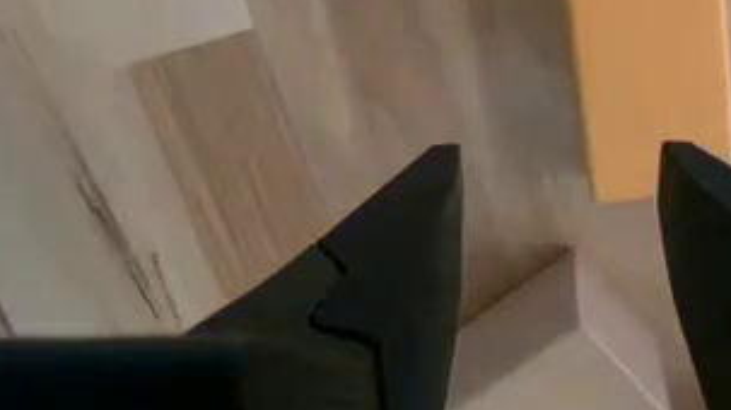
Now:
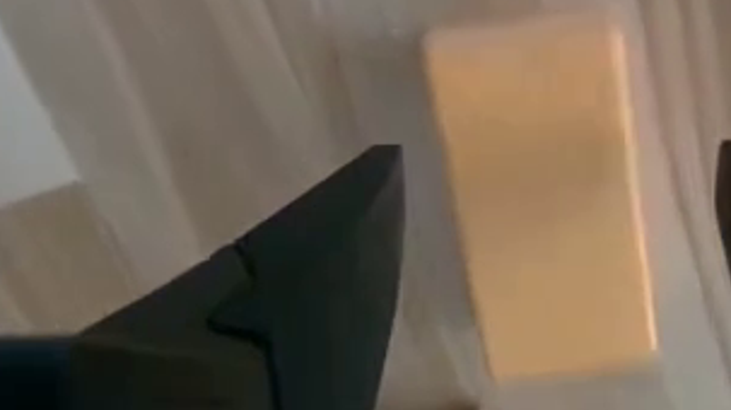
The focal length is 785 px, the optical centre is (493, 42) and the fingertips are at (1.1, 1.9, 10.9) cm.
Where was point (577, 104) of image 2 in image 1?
out of view
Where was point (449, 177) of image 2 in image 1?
[572, 29]
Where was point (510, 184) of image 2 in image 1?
[624, 26]
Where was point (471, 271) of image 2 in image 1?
[585, 106]
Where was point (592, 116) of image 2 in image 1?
out of view
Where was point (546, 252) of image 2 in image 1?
[650, 86]
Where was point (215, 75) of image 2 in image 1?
out of view
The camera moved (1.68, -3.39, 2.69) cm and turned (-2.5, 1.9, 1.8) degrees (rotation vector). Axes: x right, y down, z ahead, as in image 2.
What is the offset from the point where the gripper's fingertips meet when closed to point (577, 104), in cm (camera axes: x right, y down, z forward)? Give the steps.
Same point in image 1: out of view, so can't triangulate
Estimated depth ≈ 12.2 cm
Right of the camera = (x − centre x) × depth / focal length = (577 − 493) × 12.2 / 785 = 1.3 cm
Down from the camera = (y − centre y) × depth / focal length = (104 − 42) × 12.2 / 785 = 1.0 cm
From the fingertips = (right, down, depth) − fingertips = (1.3, 1.0, 12.2) − (1.1, 1.9, 10.9) = (0.2, -0.9, 1.3) cm
Between the fingers? no
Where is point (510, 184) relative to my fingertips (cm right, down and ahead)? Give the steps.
Same point in image 1: (624, 26)
Lens distortion: small
Corrected for the turn = (624, 26) rotated by (2.5, -1.9, -1.8) degrees = (597, -12)
Shift in y = -12 − 184 = -196 px
Pixels from centre = -12 − 42 = -54 px
Depth = (focal length × move down − pixels from centre × move ahead) / shift = (785 × (-3.39) − (-54) × 2.69) / (-196) = (-2661.15 − (-145.26)) / (-196) = -2515.89 / (-196) = 12.8 cm
Right of the camera = (x − centre x) × depth / focal length = (510 − 493) × 12.8 / 785 = 0.3 cm
Down from the camera = (y − centre y) × depth / focal length = (184 − 42) × 12.8 / 785 = 2.3 cm
From the fingertips = (right, down, depth) − fingertips = (0.3, 2.3, 12.8) − (1.1, 1.9, 10.9) = (-0.8, 0.4, 1.9) cm
Between the fingers? no
